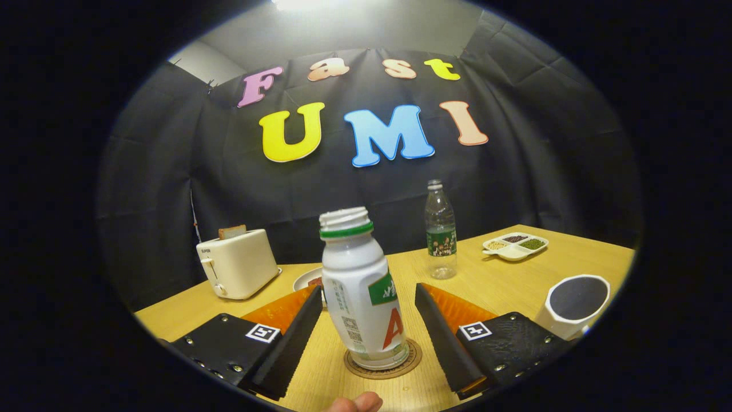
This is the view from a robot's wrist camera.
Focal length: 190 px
the white toaster at 237,262 distance from viewpoint (centimetres) ... 31
proximity winner the wooden table at 515,280 vs the plate at 307,277 ... wooden table
nearer to lens (the spot at pixel 235,245 / the spot at pixel 503,288) ... spot at pixel 503,288
